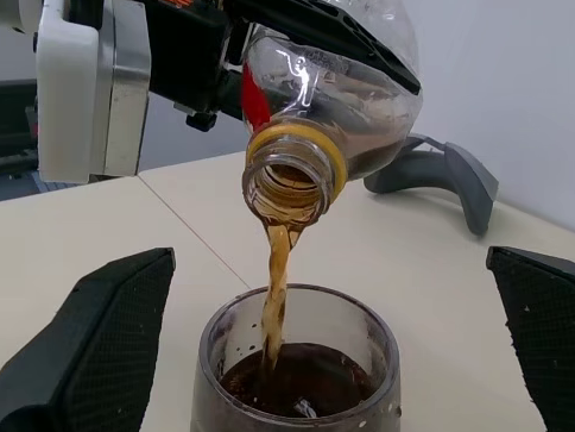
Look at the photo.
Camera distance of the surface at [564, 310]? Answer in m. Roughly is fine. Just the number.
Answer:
0.08
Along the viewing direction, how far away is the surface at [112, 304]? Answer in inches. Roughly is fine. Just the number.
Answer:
3
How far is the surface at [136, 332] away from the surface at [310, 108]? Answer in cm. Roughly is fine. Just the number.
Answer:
9
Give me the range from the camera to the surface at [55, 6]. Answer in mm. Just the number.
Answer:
115
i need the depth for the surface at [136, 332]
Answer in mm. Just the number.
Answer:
77
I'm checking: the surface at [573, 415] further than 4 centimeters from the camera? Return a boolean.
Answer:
True
